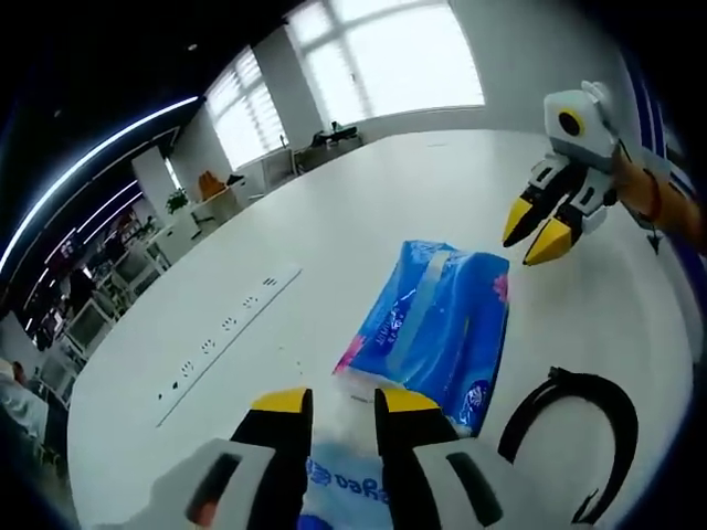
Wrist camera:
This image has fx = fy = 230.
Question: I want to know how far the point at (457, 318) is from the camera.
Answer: 121 mm

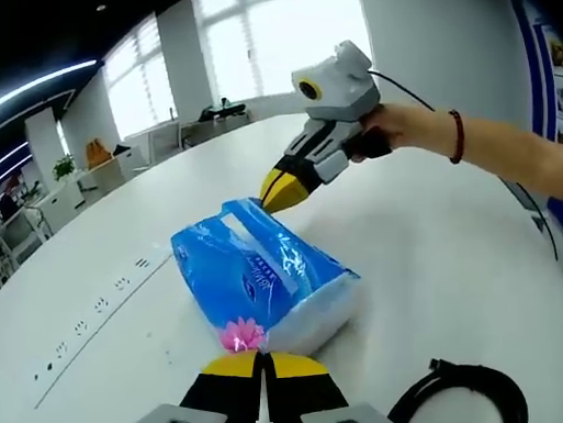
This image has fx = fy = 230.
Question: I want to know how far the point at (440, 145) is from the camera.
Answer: 229 mm

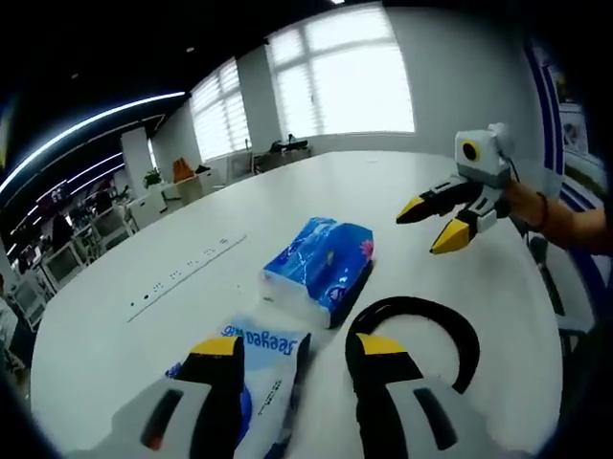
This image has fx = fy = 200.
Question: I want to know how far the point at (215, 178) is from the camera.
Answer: 3297 mm

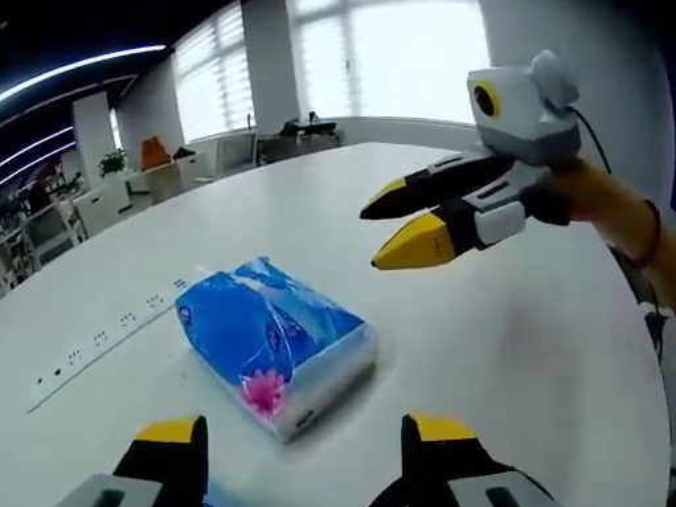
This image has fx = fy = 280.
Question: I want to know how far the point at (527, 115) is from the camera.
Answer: 131 mm

